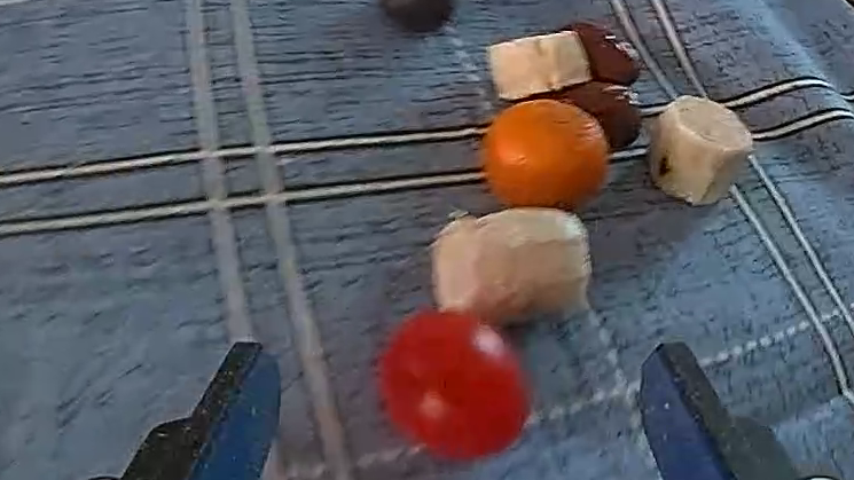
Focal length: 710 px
Operator: Does the right half of the photo contain more or less of the cloth at [72, 104] than the left half?
Robot: Less
Operator: When a scanner sweeps this picture from top to bottom, does it reach the orange fruit at [543, 150] later than the red tomato at [454, 388]?
Robot: No
Operator: From the point of view of a person staring straight into this camera, is the cloth at [72, 104] toward their left or right?
Robot: Right
